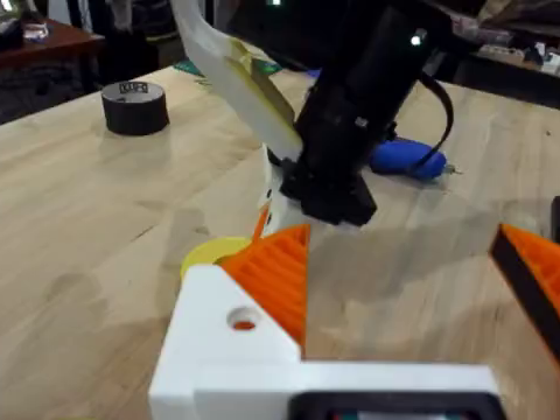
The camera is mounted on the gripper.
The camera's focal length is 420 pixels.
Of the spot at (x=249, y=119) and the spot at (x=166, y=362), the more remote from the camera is the spot at (x=249, y=119).
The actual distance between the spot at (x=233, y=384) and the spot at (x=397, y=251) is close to 35.8 cm.
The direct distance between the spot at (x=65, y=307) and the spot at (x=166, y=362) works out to 27.3 cm.
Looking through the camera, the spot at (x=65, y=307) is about 34.7 cm away.
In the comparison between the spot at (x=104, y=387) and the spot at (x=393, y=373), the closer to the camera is the spot at (x=393, y=373).
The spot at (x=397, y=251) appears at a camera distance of 43.5 cm.
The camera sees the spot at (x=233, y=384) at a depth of 10.3 cm.
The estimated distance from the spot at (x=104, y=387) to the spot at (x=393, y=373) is 25.8 cm.
